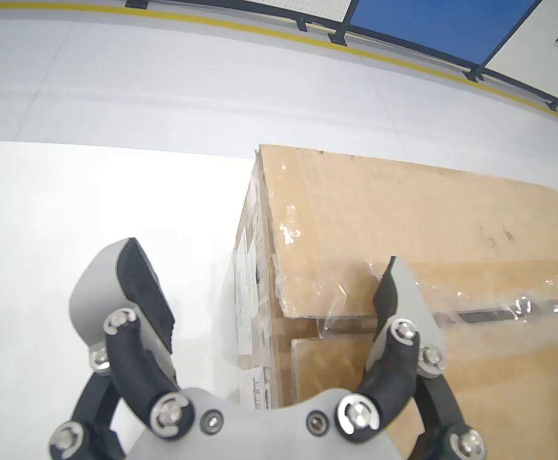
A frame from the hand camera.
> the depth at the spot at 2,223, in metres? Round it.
0.24 metres
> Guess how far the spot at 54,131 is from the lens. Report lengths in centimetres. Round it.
100 centimetres
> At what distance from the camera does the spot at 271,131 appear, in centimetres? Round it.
134 centimetres
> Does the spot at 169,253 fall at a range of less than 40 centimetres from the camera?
yes
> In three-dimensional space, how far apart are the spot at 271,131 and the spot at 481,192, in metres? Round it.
1.26 metres
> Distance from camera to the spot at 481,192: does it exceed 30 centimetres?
no
